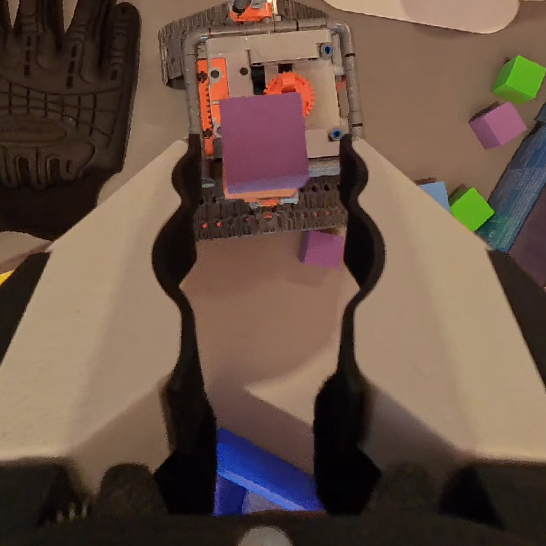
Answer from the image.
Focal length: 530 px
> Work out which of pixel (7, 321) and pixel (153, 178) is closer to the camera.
pixel (7, 321)
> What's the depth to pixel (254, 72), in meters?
0.292
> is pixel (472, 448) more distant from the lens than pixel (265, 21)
no
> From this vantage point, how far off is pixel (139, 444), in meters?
0.072
